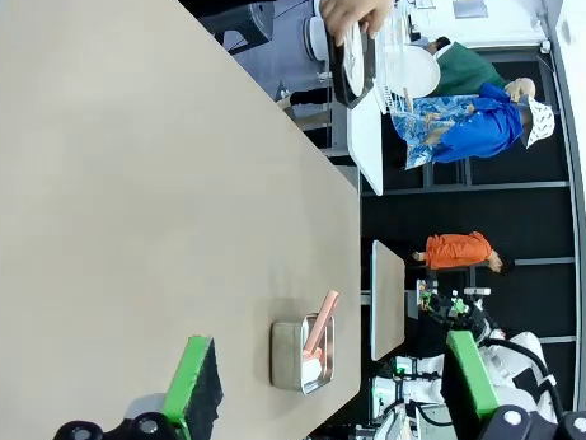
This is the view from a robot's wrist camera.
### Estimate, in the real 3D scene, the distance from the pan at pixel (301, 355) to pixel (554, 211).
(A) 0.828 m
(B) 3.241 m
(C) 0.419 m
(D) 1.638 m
(B)

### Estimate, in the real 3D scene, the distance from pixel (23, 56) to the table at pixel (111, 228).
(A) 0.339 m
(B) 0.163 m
(B)

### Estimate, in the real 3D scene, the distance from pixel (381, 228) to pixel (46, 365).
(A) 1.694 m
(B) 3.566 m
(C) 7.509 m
(B)

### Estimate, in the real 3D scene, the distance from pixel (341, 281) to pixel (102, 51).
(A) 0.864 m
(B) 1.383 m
(A)

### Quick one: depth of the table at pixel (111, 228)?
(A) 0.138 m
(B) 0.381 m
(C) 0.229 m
(B)

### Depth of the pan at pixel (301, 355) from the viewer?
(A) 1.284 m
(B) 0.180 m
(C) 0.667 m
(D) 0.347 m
(C)

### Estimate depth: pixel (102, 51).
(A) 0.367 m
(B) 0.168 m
(A)

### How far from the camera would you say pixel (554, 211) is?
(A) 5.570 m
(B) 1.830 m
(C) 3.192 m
(C)

